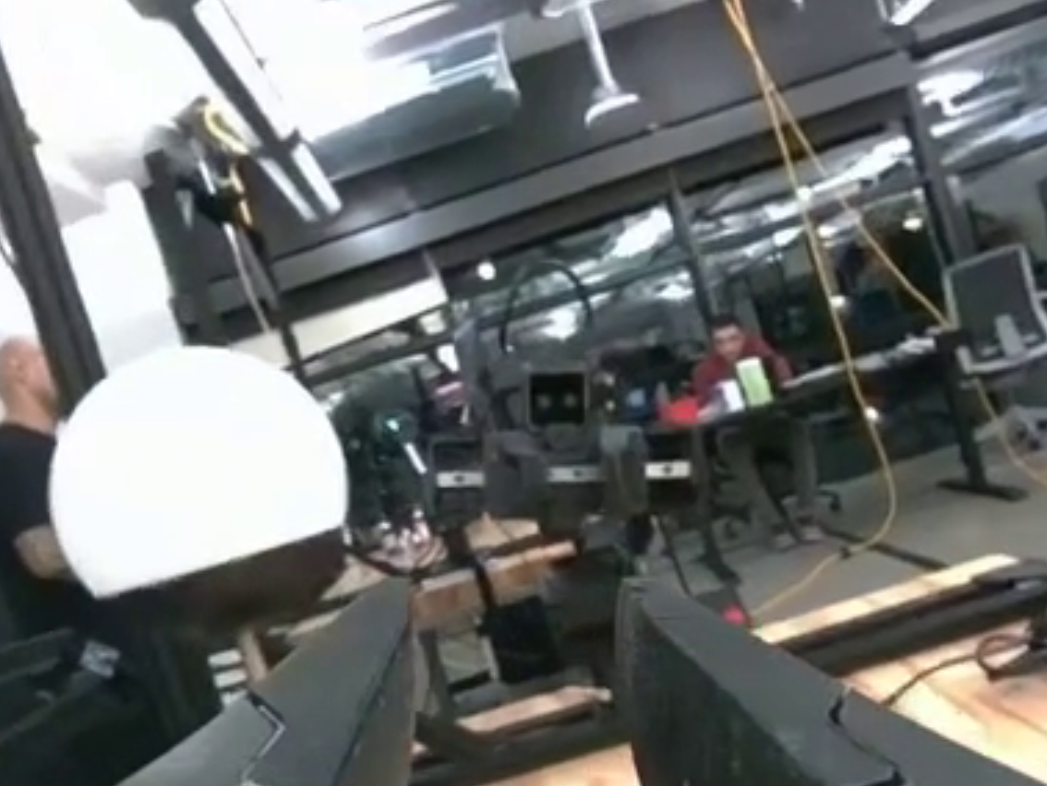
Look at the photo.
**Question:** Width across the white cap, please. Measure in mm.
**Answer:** 184 mm

